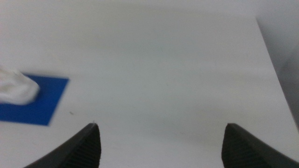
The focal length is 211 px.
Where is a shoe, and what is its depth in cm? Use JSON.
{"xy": [17, 88], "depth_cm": 35.0}
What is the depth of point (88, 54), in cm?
46.0
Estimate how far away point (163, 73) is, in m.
0.428
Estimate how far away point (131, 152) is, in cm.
31.0
